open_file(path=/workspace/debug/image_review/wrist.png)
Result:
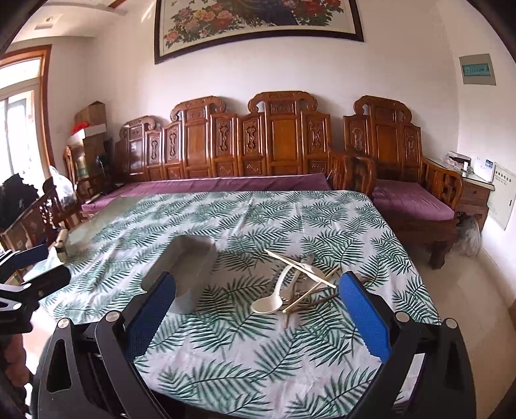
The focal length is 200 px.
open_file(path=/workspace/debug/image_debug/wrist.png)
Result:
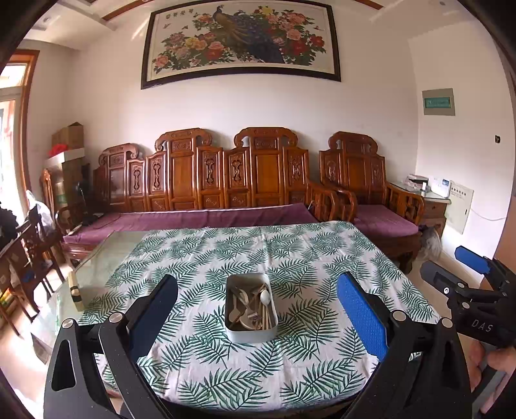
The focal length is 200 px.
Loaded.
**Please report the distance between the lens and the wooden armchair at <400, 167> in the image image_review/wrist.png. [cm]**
126.8 cm.

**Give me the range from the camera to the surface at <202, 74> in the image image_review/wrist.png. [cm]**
138.3 cm.

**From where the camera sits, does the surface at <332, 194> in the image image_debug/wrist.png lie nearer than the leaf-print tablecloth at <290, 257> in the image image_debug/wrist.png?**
Nope.

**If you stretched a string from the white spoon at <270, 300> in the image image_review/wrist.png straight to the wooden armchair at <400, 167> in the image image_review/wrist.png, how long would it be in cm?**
149.8 cm.

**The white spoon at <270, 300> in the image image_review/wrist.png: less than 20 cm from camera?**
Nope.

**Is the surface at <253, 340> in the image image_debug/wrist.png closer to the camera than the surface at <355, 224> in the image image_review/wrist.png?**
Yep.

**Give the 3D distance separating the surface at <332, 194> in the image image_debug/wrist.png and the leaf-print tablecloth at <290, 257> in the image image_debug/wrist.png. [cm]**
55.4 cm.

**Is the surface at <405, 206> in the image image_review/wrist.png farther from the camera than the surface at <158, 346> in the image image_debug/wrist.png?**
Yep.

